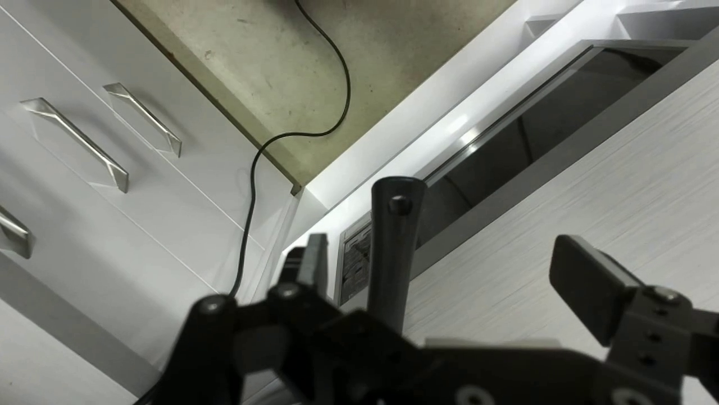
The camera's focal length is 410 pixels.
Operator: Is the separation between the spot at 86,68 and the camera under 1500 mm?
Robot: yep
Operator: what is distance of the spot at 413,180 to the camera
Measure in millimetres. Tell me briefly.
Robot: The camera is separated from the spot at 413,180 by 212 mm.
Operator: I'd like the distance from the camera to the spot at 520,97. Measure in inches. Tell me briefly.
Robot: The estimated depth of the spot at 520,97 from the camera is 25.7 in.
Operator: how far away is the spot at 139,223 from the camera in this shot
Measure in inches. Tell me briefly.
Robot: The range from the camera to the spot at 139,223 is 23.8 in.
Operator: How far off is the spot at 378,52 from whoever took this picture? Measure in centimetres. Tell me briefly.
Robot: The spot at 378,52 lies at roughly 113.7 cm from the camera.
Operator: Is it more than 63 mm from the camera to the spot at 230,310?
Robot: yep
